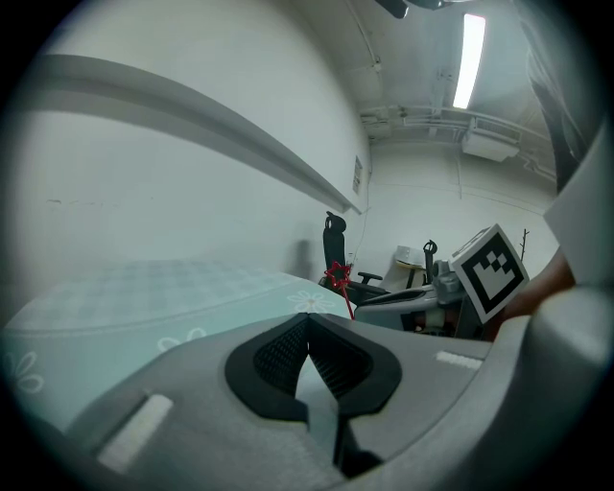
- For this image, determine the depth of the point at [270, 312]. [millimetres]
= 377
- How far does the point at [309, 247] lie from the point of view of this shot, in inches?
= 63.0
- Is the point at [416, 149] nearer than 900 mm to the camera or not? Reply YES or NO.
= NO
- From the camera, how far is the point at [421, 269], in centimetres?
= 190.1
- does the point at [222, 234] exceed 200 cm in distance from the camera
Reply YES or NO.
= NO
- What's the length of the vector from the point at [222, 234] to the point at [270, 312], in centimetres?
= 59.2
